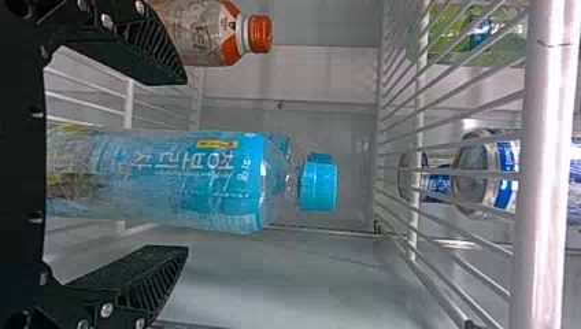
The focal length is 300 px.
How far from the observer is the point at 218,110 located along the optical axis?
466mm

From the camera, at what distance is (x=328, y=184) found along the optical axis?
0.597 ft

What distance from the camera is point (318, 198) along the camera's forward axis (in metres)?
0.18

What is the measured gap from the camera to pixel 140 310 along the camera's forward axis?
12.4cm

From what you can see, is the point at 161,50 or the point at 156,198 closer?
the point at 161,50

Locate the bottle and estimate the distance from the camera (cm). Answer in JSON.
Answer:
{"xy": [206, 180], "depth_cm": 16.8}

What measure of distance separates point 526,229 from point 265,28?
0.914 feet

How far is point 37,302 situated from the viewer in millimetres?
83

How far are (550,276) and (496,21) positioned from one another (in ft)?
0.83

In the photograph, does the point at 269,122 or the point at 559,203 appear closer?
the point at 559,203

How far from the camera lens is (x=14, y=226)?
0.08m

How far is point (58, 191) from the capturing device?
0.18m

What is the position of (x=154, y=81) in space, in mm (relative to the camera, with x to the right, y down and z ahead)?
(-83, -48, 174)

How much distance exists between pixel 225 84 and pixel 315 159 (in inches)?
9.44

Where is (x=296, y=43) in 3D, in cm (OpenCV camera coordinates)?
(0.2, -18.6, 45.9)

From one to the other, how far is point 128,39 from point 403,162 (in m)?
0.27

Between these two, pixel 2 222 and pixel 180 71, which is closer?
pixel 2 222

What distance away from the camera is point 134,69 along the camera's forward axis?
0.15 meters
